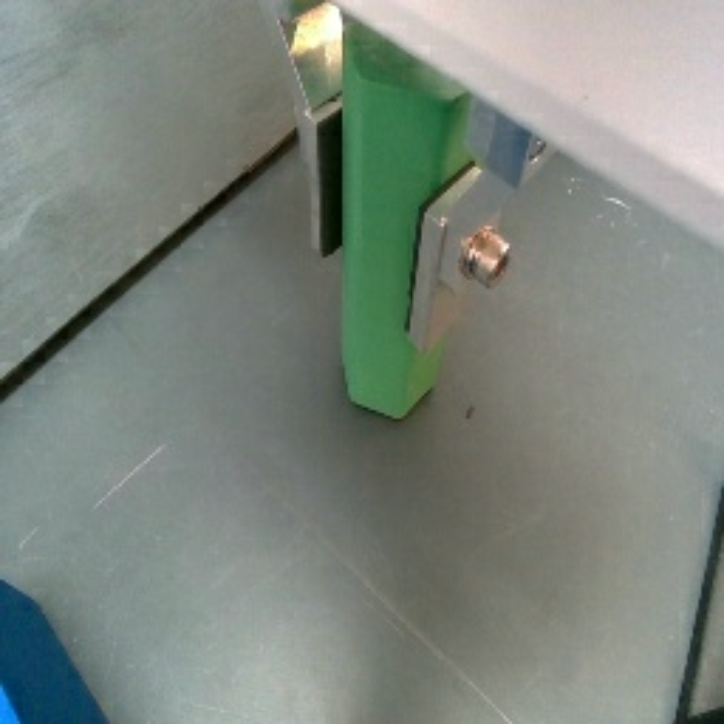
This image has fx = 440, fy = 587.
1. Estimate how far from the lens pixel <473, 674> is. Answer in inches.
~5.3 inches.
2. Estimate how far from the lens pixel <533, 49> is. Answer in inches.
~2.4 inches.
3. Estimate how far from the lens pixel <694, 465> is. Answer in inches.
~6.5 inches.
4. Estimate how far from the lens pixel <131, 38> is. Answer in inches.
~8.6 inches.
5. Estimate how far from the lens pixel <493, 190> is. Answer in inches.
~4.2 inches.
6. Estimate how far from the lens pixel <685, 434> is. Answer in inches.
~6.8 inches.
